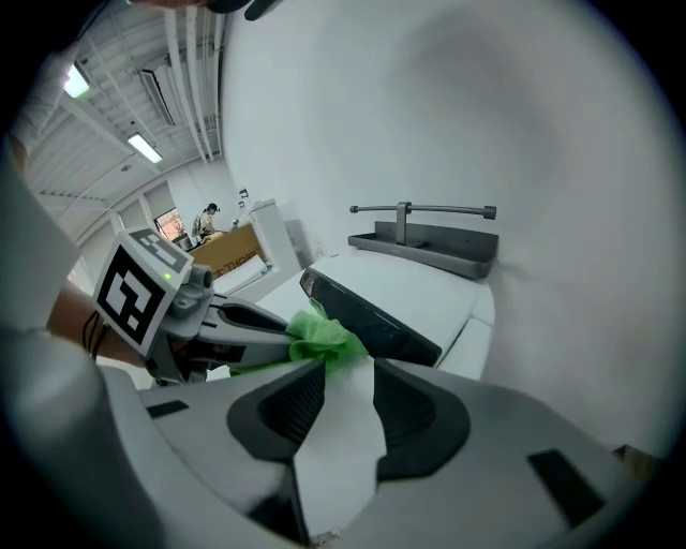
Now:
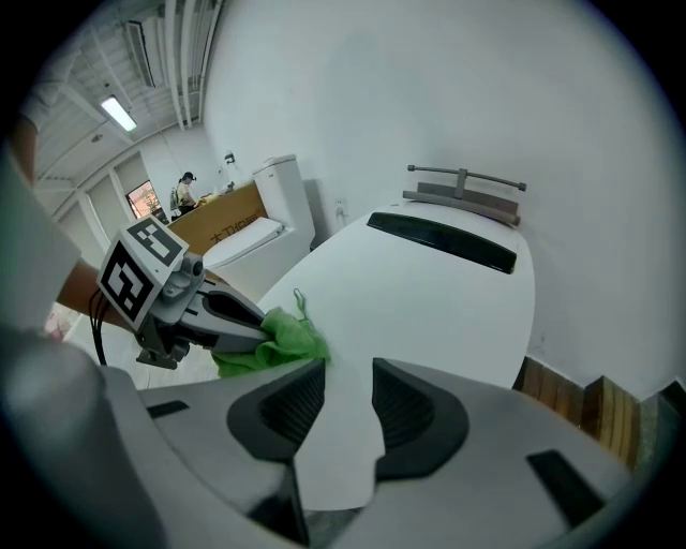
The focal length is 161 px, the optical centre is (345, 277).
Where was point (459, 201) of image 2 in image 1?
[401, 247]
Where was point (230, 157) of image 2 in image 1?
[244, 192]
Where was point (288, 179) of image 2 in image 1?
[269, 223]
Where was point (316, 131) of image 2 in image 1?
[292, 174]
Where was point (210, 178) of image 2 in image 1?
[232, 210]
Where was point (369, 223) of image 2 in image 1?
[301, 280]
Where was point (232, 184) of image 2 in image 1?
[236, 222]
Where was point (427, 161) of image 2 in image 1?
[379, 196]
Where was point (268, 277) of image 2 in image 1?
hidden
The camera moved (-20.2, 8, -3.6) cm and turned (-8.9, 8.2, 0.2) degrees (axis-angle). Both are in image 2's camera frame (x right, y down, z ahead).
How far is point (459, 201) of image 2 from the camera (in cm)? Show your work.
In image 1: (401, 247)
Lens distortion: too large to triangulate
Depth ≈ 30.1 cm
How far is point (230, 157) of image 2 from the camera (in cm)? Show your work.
In image 1: (244, 192)
Lens distortion: too large to triangulate
Depth ≈ 154.1 cm
